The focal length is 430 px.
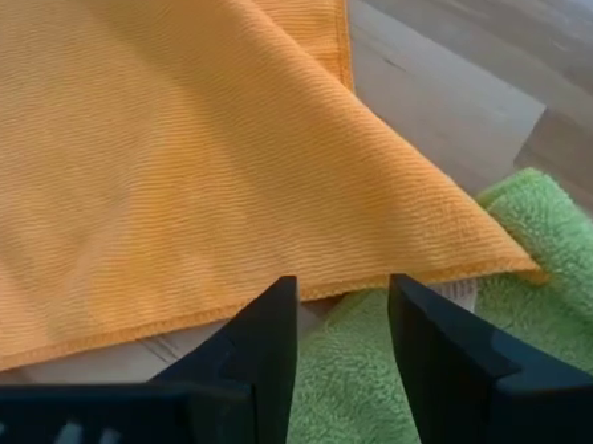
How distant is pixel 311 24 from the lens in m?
0.200

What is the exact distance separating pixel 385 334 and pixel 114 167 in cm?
14.0

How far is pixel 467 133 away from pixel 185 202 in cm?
12.8

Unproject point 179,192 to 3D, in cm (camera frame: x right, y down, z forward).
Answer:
(-5.2, -1.3, 19.2)

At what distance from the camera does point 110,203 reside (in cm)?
19.3

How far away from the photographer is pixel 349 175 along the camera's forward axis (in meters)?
0.173

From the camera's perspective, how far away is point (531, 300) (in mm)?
173

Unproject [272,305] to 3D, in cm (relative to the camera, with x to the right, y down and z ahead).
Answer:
(-0.5, 1.6, 8.5)

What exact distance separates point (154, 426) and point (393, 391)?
15.3cm

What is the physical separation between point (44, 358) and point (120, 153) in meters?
0.094

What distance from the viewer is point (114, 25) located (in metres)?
0.208

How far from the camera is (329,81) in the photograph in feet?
0.584

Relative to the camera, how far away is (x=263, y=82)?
7.35 inches

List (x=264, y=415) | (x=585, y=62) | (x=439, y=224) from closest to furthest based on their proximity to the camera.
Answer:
(x=264, y=415)
(x=439, y=224)
(x=585, y=62)

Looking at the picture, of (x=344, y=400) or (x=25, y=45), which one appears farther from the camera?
(x=25, y=45)

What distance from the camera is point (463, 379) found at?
6.7 cm

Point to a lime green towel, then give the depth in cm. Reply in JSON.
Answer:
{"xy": [565, 325], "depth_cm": 17.0}

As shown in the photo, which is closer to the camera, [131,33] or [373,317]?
[373,317]
